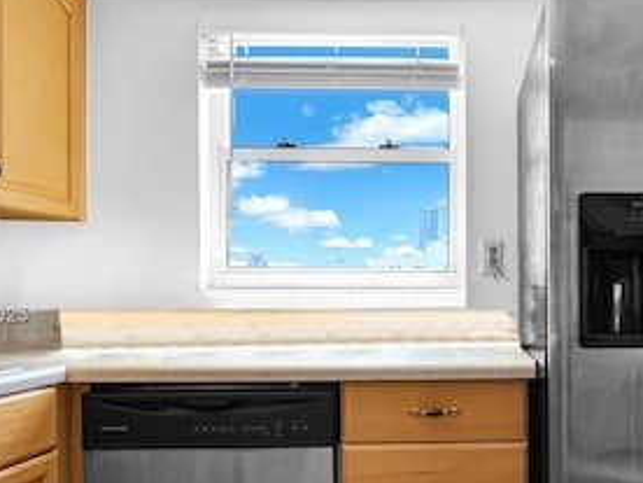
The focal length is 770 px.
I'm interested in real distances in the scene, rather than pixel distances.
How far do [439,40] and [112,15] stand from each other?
3.59ft

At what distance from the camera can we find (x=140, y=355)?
2.41m

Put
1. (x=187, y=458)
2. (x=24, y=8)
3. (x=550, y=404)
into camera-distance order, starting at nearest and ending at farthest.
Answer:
(x=550, y=404) → (x=187, y=458) → (x=24, y=8)

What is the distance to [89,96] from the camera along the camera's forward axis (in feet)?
9.26

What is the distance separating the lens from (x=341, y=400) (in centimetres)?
188

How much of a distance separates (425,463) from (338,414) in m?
0.24

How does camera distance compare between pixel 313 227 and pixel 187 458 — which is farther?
pixel 313 227

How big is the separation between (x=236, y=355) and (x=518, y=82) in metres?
1.32

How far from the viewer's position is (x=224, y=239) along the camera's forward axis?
282 cm

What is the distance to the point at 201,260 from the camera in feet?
8.97

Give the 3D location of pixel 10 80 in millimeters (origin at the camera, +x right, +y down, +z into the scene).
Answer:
(-846, -439, 2436)

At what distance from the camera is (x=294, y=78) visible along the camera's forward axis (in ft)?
9.07

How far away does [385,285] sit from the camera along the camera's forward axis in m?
2.68

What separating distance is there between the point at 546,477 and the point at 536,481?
0.64 ft

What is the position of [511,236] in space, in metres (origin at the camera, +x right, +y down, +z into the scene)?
(0.65, -0.02, 2.58)

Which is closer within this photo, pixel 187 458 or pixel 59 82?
pixel 187 458

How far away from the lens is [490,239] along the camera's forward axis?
8.48 feet

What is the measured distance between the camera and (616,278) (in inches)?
60.5

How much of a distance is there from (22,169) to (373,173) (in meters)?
1.08

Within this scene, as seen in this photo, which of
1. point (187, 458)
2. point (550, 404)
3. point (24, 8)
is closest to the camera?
point (550, 404)

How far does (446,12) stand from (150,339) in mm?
1479

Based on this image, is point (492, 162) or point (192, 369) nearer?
point (192, 369)

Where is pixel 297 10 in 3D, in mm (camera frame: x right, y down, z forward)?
(-63, -780, 2782)
